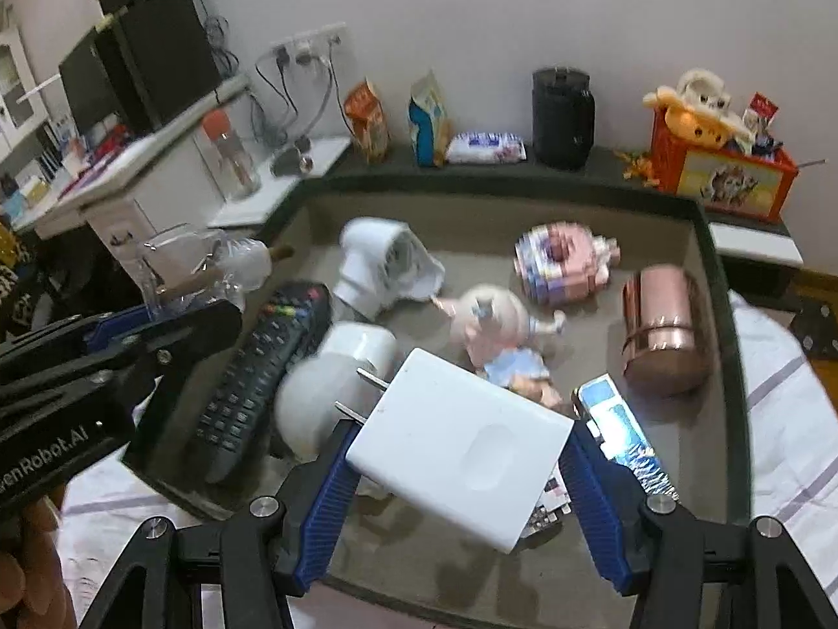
[request] If this photo were rotated a quarter turn clockwise, which part would the copper tin near column 664, row 338 end up in, top or bottom?
[reply] bottom
[request] Cutting the print down the middle and keeping only the right piece, would you still have most of the copper tin near column 664, row 338?
[reply] yes
